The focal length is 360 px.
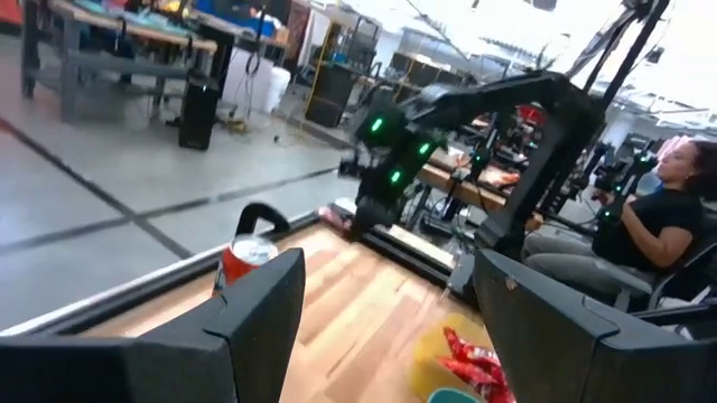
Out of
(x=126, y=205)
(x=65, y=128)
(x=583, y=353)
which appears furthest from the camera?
(x=65, y=128)

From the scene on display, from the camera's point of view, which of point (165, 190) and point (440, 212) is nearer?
point (165, 190)

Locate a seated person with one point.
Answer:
(657, 218)

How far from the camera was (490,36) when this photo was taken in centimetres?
473.1

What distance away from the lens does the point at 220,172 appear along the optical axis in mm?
3053

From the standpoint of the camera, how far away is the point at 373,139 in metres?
0.503

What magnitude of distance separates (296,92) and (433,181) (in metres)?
4.311

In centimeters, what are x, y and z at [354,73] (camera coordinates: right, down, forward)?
(-9.0, -190.0, 524.5)

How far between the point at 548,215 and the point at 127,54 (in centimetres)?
382.0

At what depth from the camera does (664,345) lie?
0.051 metres

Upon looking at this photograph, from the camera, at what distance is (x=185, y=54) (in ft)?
12.112

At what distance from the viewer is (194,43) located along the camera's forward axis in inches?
137.58

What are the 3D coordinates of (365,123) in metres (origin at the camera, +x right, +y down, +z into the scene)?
(0.007, -0.111, 0.497)

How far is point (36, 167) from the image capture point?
2187 millimetres

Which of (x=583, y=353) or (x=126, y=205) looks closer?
(x=583, y=353)

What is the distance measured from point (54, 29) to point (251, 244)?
12.427 feet

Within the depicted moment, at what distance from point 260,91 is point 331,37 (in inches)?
50.49

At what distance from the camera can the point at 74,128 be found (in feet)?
9.354
